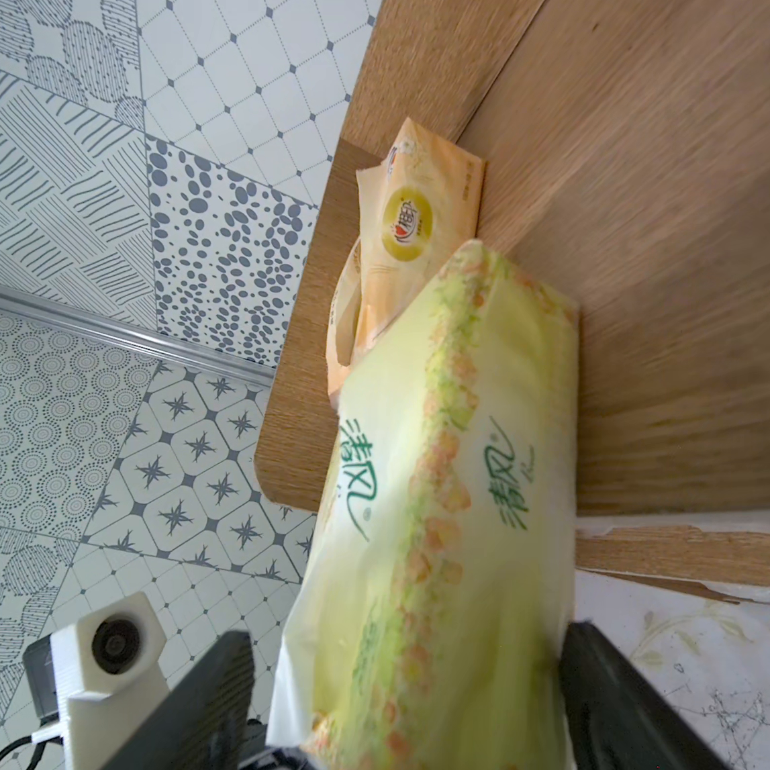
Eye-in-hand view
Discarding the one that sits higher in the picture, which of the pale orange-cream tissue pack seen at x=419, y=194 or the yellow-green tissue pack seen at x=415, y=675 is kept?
the yellow-green tissue pack
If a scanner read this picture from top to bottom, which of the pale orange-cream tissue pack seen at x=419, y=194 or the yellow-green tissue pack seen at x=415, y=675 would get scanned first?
the pale orange-cream tissue pack
